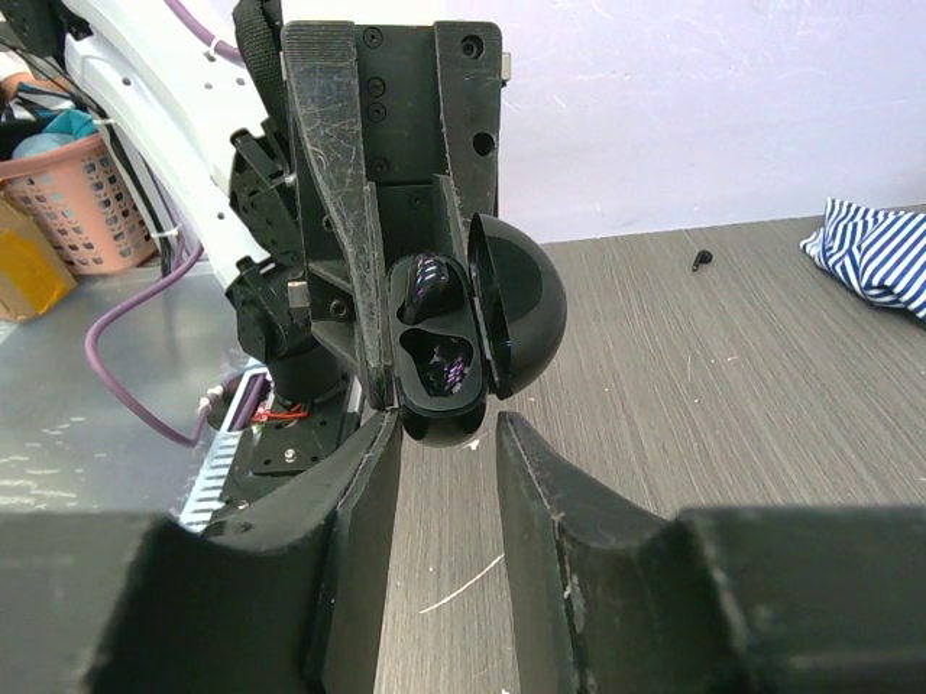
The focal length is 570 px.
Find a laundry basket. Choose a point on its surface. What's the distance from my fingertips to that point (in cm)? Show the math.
Where the fingertips would meet: pixel (446, 421), depth ~ 14.9 cm
Laundry basket: pixel (80, 203), depth ~ 69.0 cm
Forward = object depth - fingertip depth = 69.0 - 14.9 = 54.1 cm
Right of the fingertips ~ -45.8 cm
Down from the fingertips ~ -20.3 cm
Total distance = sqrt(forward**2 + right**2 + down**2) = sqrt(54.1**2 + (-45.8)**2 + (-20.3)**2) = 73.7 cm
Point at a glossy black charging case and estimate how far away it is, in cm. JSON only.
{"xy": [442, 363], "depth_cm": 12.7}
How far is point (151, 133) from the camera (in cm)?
39.9
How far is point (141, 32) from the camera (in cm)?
33.1
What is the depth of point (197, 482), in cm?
46.7
